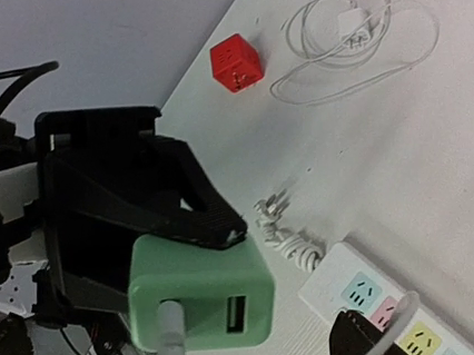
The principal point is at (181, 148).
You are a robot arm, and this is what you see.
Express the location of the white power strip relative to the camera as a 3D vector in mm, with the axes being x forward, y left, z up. (358, -173, -139)
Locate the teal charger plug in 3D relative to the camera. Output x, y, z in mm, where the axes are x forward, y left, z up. (96, -12, -36)
